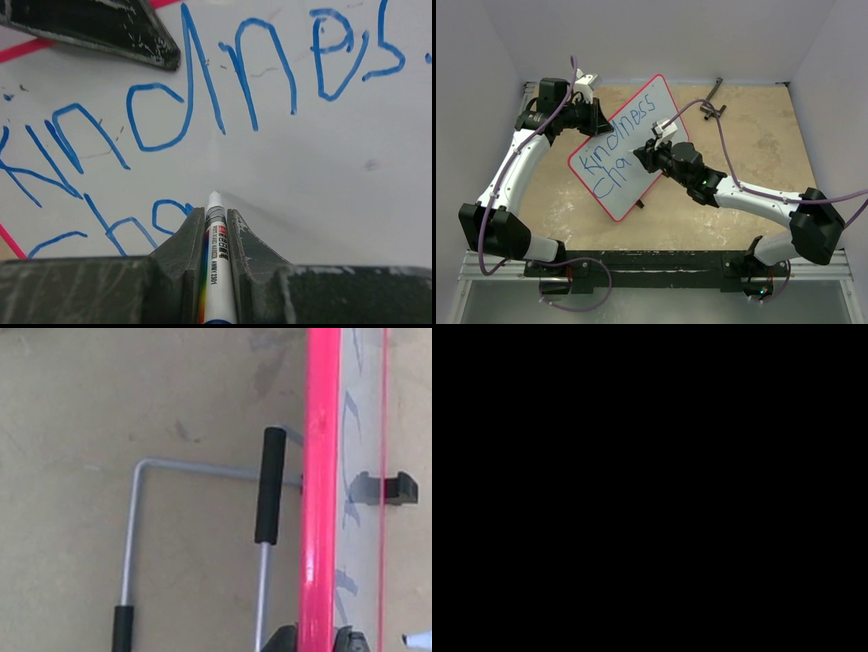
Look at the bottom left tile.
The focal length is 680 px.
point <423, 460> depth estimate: 17 inches
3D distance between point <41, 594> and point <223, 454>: 5 inches
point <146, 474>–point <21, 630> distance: 4 inches
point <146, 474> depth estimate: 16 inches
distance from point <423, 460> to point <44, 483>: 9 inches
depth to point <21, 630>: 14 inches
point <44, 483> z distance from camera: 15 inches
